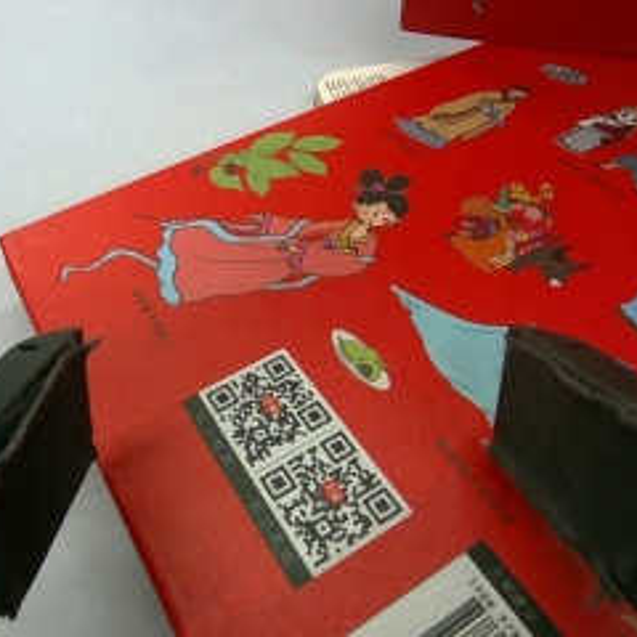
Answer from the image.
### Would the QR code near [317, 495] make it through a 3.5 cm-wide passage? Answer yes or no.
yes

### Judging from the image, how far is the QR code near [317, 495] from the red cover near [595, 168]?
around 12.4 cm

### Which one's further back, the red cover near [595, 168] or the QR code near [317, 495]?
the red cover

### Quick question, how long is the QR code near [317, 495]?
around 4.2 cm

